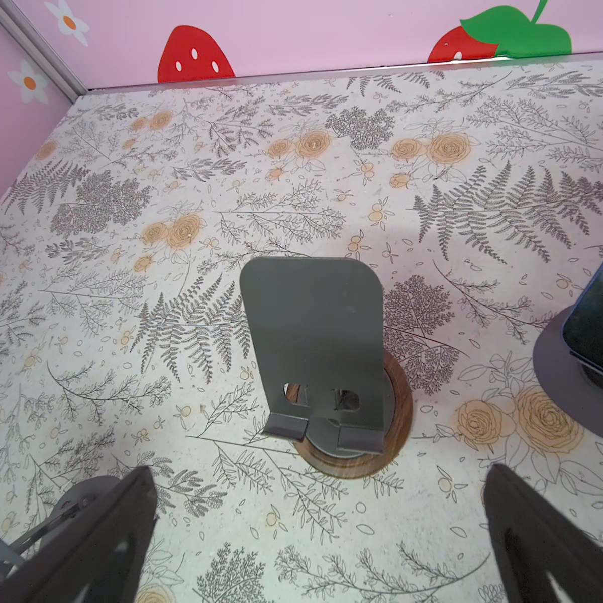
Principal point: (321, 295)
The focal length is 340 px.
**Question:** Give the wooden disc's location relative to the fingertip point as (x, y, z) in cm; axes follow the camera with x right, y down, z forward.
**Answer:** [5.7, 2.9, 13.6]

